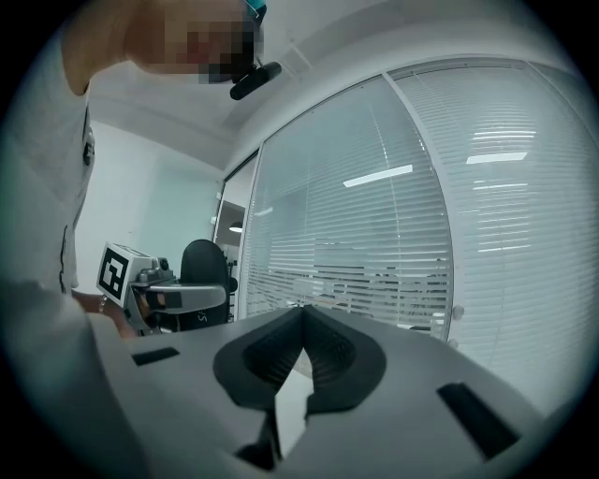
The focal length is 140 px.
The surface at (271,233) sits 31.2 inches from the camera.
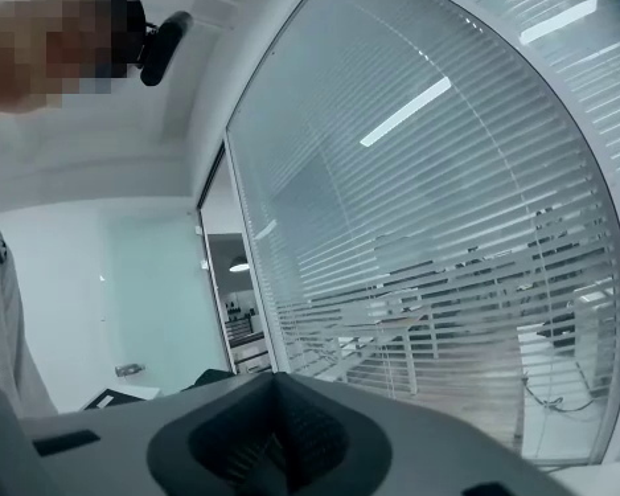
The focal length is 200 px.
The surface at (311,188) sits 25.3 inches from the camera.
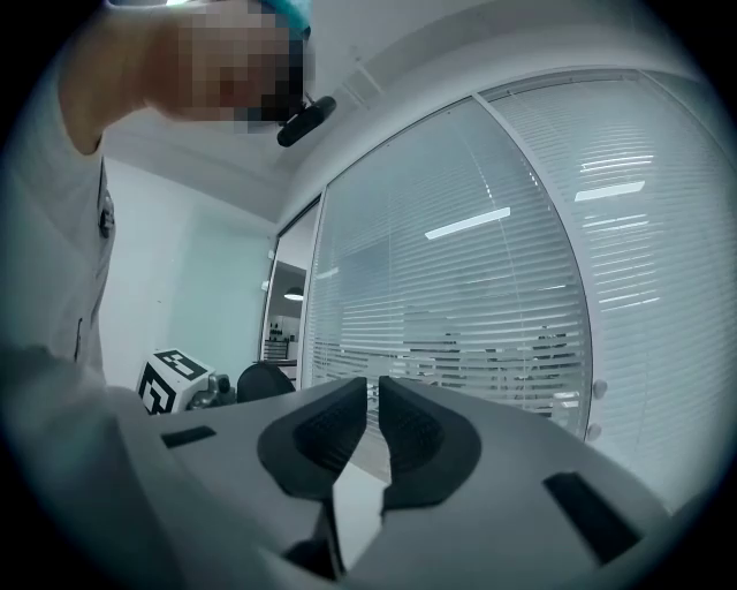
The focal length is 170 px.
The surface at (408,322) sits 21.0 inches from the camera.
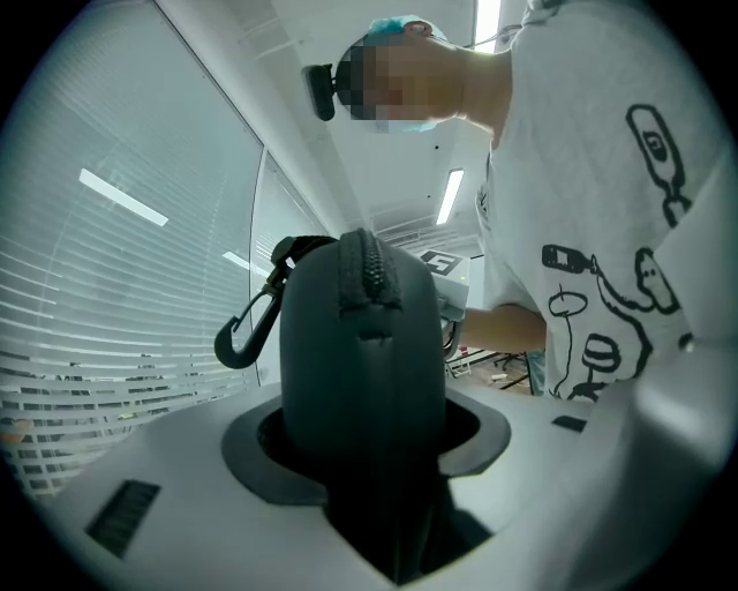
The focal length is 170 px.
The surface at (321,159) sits 73.4 inches from the camera.
